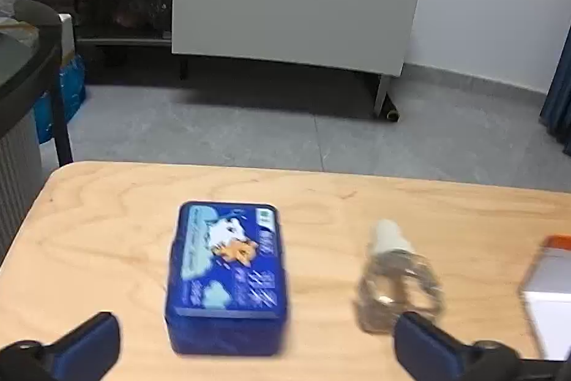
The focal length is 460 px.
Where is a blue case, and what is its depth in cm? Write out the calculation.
Location: (227, 285)
Edges: (169, 277), (285, 280)
Apparent size = √((285 − 169)² + (280 − 277)²) = 116 px
Physical size ≈ 5.9 cm
Depth = focal length × physical size ÷ apparent size = 460 × 5.9 ÷ 116 = 23.4 cm
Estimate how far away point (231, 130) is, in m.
1.157
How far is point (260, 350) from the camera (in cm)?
22.3
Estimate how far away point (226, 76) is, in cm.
139.8
